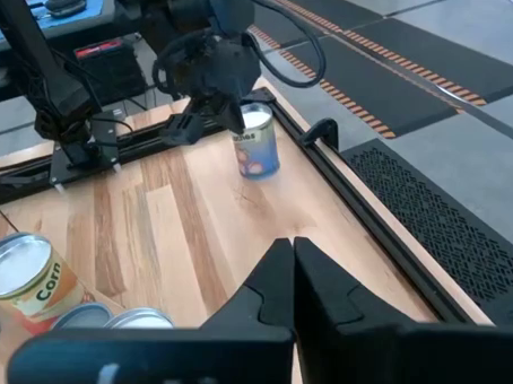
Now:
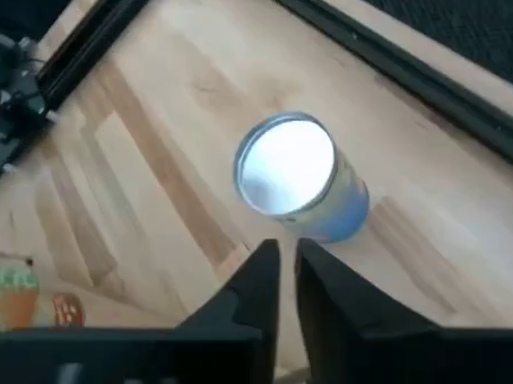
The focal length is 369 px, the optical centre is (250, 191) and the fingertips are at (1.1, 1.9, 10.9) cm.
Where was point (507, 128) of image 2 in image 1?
[440, 294]
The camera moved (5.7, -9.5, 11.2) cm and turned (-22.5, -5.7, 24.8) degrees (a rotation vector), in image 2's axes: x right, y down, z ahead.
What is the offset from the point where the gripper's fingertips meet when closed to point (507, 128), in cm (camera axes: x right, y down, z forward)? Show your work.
In image 1: (440, 294)
Lens distortion: small
Without the rotation = (440, 294) rotated by (22.5, 5.7, -24.8) degrees = (487, 48)
Shift in y = 48 − 128 = -80 px
Pixels from centre = 48 − 191 = -143 px
Depth = (focal length × move down − pixels from centre × move ahead) ÷ shift = (369 × (-9.5) − (-143) × 11.2) ÷ (-80) = (-3505.5 − (-1601.6)) ÷ (-80) = -1903.9 ÷ (-80) = 23.8 cm
Right of the camera ≈ 16.8 cm
Down from the camera ≈ -4.2 cm
Offset = (right, down, depth) − fingertips = (16.8, -4.2, 23.8) − (1.1, 1.9, 10.9) = (15.7, -6.1, 12.9) cm
Is that point where the fingertips would close? no
